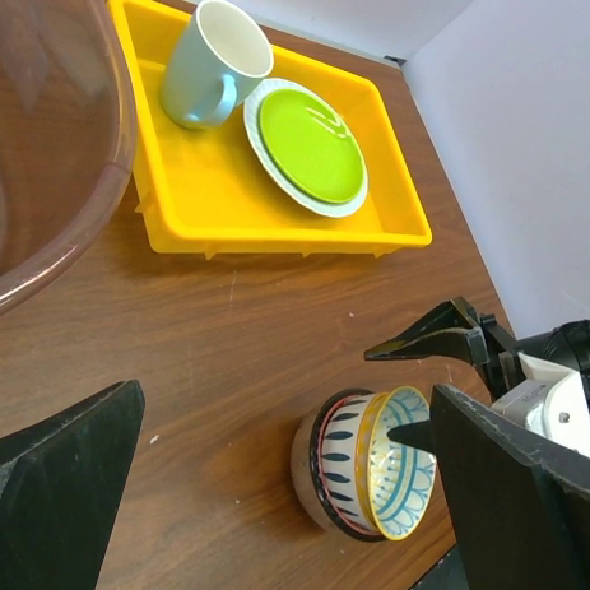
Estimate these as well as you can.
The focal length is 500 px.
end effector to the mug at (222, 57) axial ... 37 centimetres
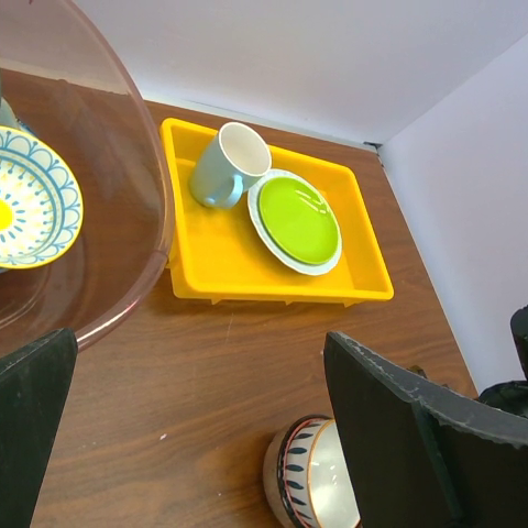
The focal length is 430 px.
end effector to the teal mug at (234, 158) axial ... 40 centimetres
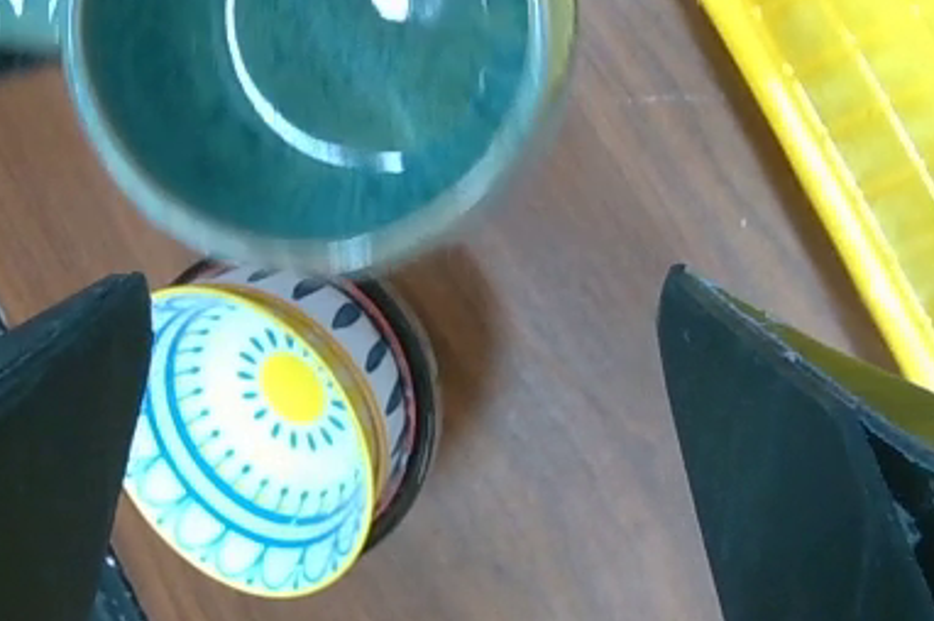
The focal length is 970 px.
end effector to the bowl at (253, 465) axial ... 8 centimetres
